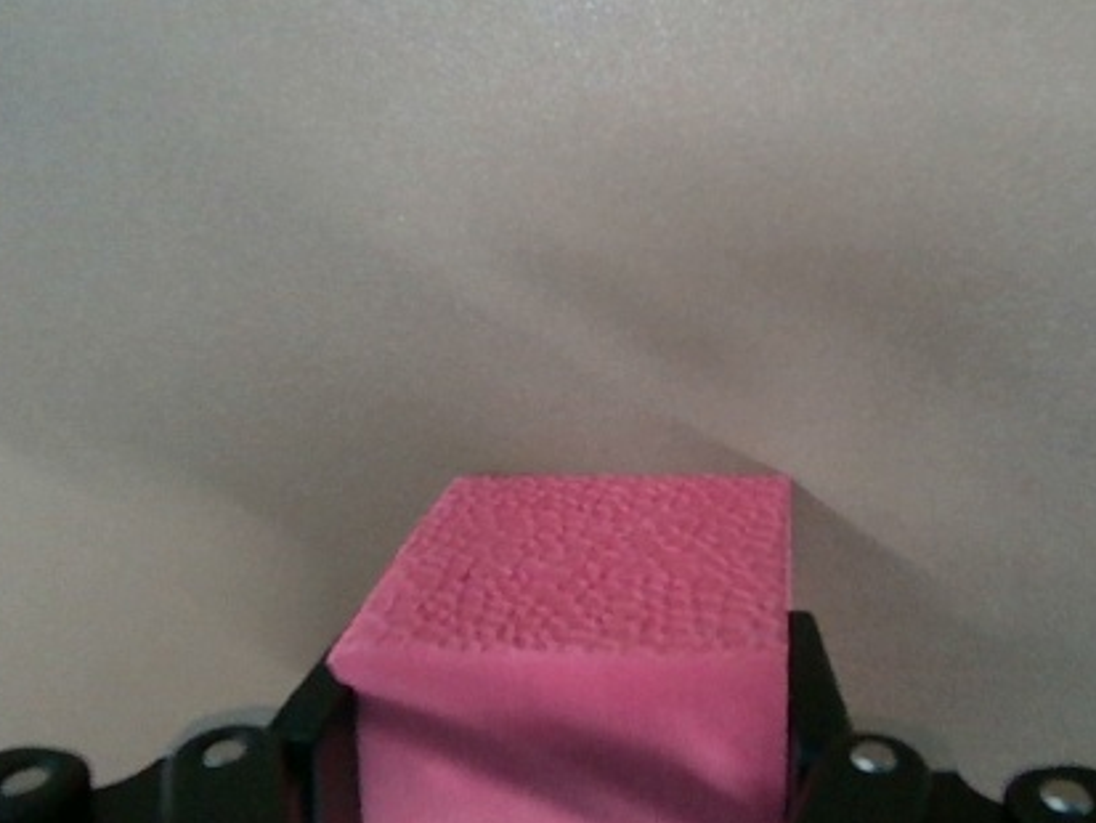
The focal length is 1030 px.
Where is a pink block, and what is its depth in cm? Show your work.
Pixel: (566, 657)
Edge pixels: (362, 703), (784, 703)
Span in pixels = 784 - 362 = 422 px
True span ≈ 5.2 cm
Depth = focal length × true span / span in pixels = 1030 × 5.2 / 422 = 12.7 cm
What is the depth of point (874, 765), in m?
0.113
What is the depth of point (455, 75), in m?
0.169
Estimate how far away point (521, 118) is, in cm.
16.9
